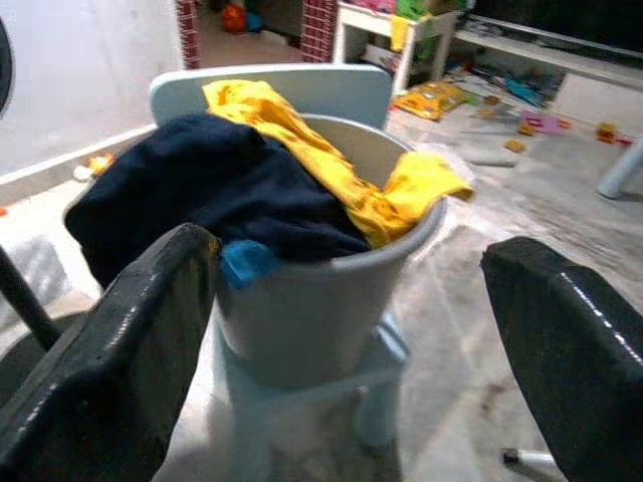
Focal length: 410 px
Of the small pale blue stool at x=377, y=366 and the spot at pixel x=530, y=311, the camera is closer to the spot at pixel x=530, y=311.
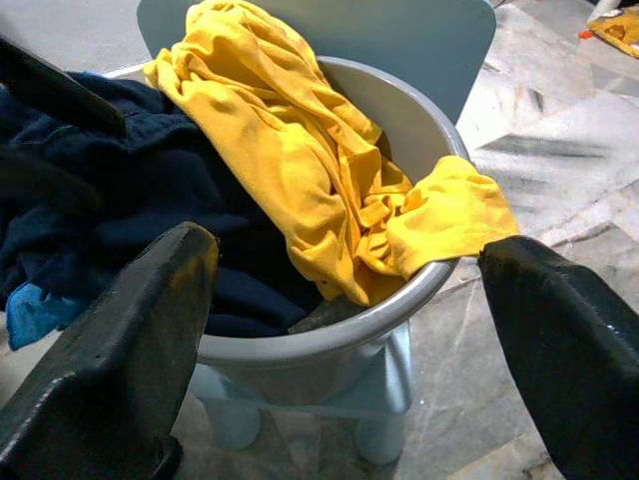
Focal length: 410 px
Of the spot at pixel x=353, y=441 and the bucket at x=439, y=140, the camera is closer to the bucket at x=439, y=140.
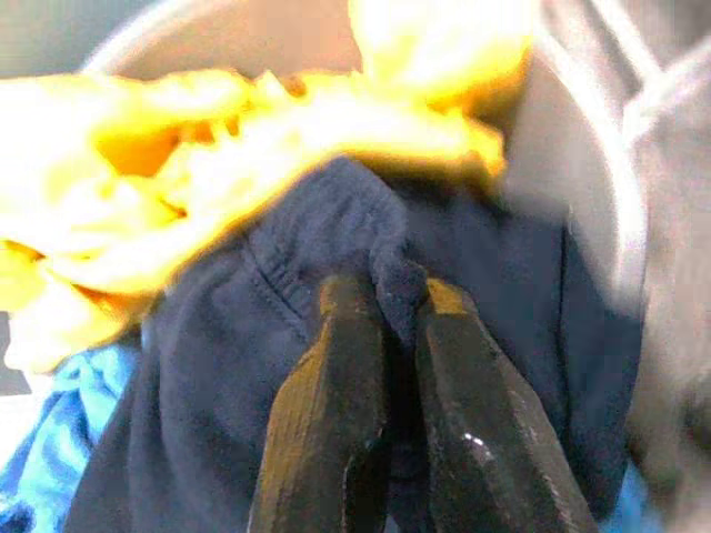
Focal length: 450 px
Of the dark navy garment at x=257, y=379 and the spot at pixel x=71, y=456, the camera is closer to the dark navy garment at x=257, y=379.
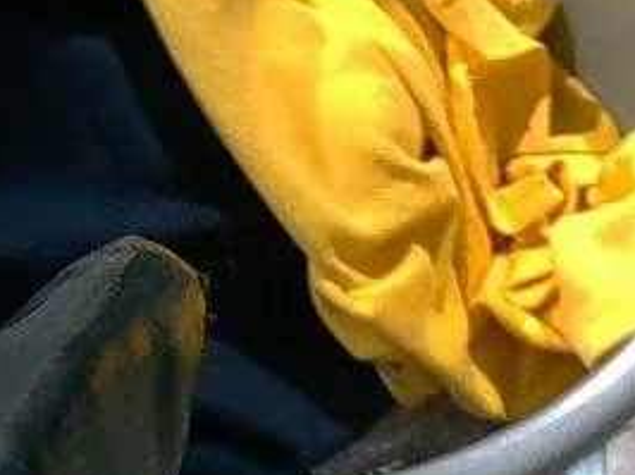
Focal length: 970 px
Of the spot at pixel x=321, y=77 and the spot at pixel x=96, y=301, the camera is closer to the spot at pixel x=96, y=301.
